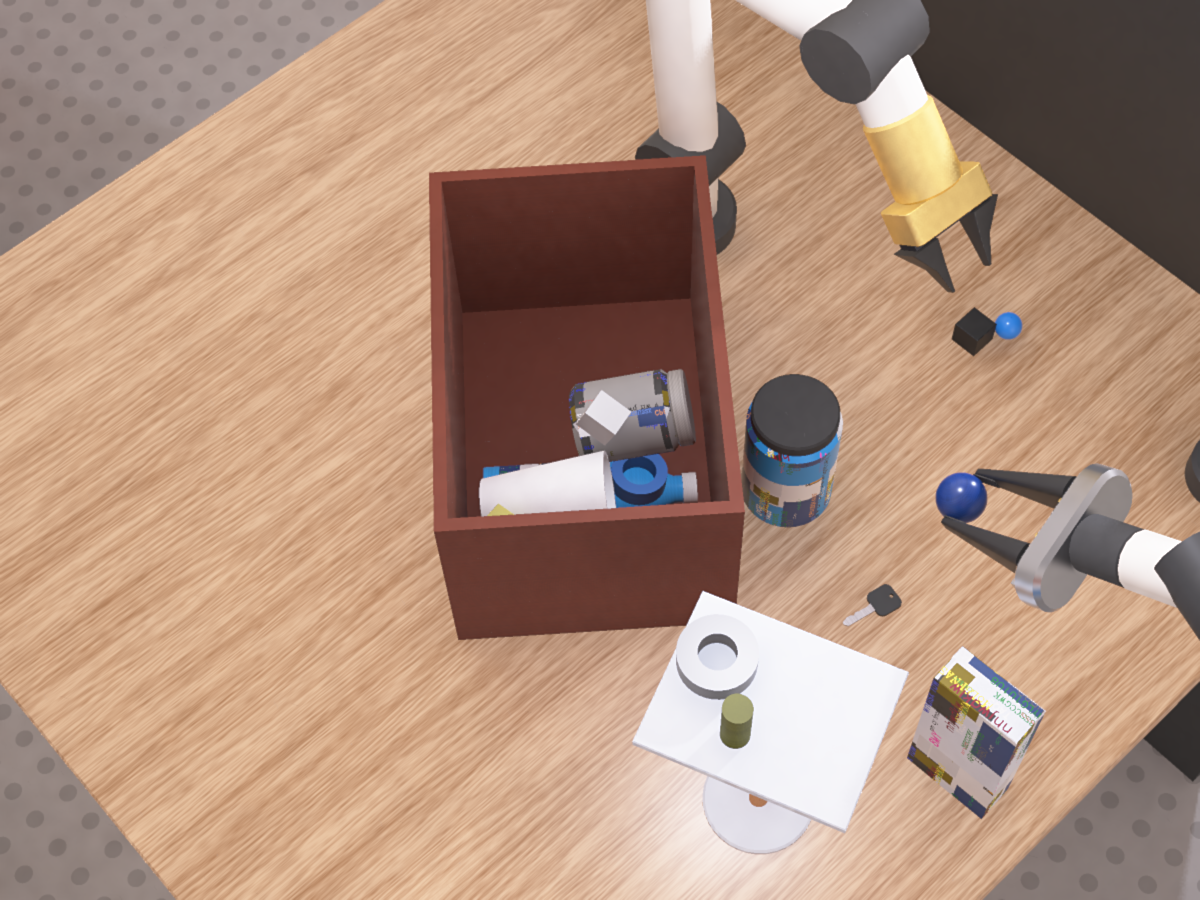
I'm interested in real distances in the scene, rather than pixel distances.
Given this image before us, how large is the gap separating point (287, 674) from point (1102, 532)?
756 mm

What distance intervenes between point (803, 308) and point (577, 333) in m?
0.235

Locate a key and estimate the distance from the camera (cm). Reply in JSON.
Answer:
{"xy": [877, 604], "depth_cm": 172.4}

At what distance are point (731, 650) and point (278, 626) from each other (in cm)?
48.7

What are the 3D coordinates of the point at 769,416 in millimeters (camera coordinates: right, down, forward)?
(153, -30, 1659)

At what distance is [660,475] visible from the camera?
5.597 ft

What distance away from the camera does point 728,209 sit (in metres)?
1.921

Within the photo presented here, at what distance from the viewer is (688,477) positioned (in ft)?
5.722

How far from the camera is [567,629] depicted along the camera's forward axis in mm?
1714

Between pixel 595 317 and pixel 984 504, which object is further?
pixel 595 317

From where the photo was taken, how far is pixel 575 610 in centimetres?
167.9

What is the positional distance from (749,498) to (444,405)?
1.098 feet

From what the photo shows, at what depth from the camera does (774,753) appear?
142.3 cm

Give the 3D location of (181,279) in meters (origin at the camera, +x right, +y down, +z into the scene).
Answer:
(-0.442, -0.180, 1.937)

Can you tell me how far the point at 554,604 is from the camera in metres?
1.665

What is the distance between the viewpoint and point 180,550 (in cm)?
177.5

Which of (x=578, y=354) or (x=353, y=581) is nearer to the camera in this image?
(x=353, y=581)

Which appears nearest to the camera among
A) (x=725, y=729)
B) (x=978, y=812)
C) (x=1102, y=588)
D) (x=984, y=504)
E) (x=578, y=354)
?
(x=725, y=729)
